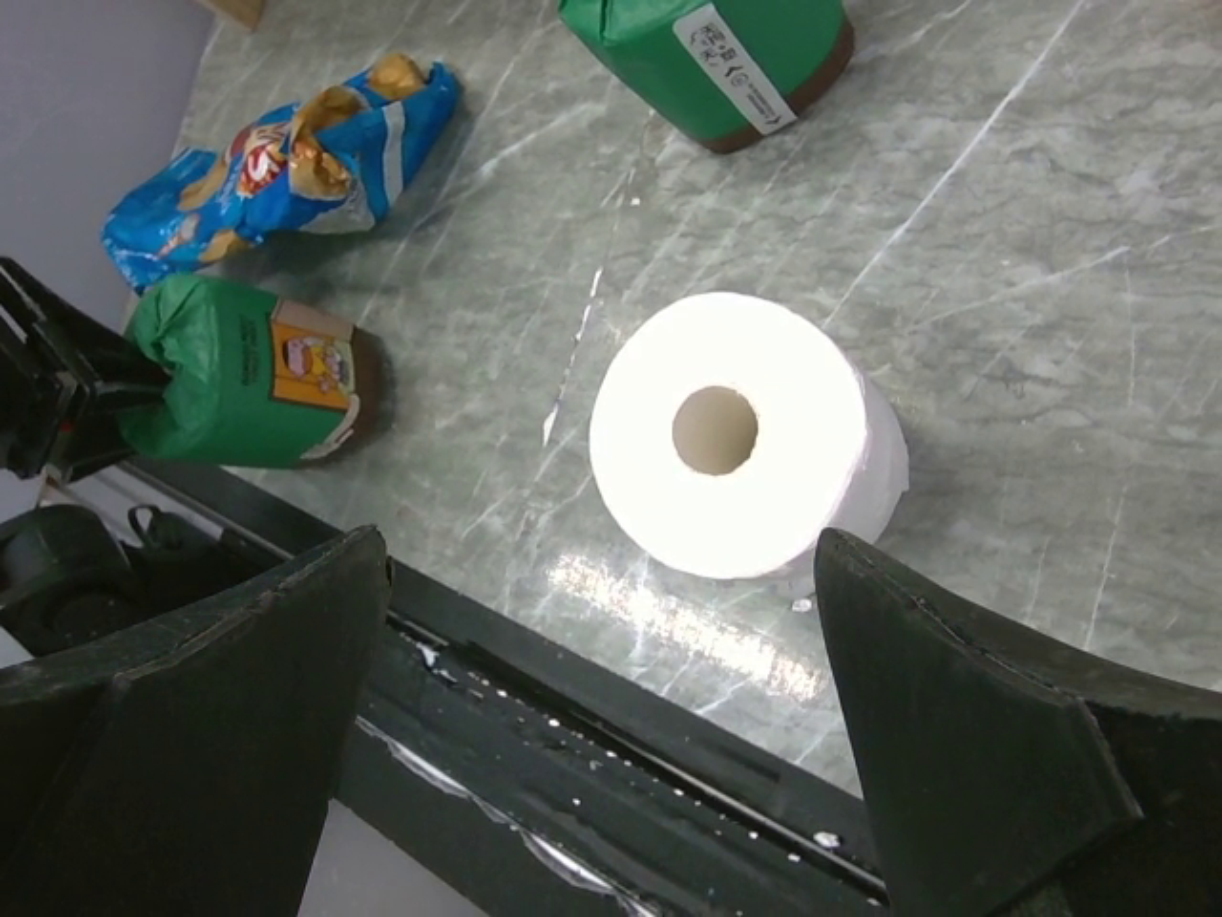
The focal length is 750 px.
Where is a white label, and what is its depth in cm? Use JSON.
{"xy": [757, 106], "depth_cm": 37.0}
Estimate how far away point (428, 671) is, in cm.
46.5
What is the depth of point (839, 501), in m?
0.262
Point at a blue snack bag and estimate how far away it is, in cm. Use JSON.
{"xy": [325, 163], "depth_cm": 41.8}
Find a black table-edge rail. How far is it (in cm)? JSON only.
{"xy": [537, 778], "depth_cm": 41.7}
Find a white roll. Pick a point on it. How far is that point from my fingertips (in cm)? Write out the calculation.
Where the fingertips would meet: at (598, 548), depth ≈ 14.9 cm
White roll: at (739, 438), depth ≈ 28.5 cm
Ahead = object depth - fingertip depth = 28.5 - 14.9 = 13.6 cm
Right of the fingertips ≈ 4.9 cm
Down from the fingertips ≈ -2.5 cm
Distance = sqrt(ahead^2 + right^2 + down^2) = sqrt(13.6^2 + 4.9^2 + (-2.5)^2) = 14.7 cm
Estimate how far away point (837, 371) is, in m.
0.266
